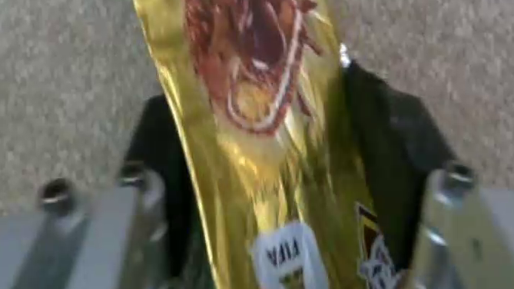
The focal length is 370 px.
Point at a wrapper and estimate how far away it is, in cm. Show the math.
Pixel: (230, 3)
Edge pixels: (170, 103), (339, 53)
Size in the image = √((339 − 170)² + (103 − 53)²) = 176 px
Real size ≈ 5.3 cm
Depth = focal length × real size ÷ size in the image = 370 × 5.3 ÷ 176 = 11.1 cm
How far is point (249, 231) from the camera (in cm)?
9.7
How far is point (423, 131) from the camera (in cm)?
9.3
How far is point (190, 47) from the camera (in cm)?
10.5
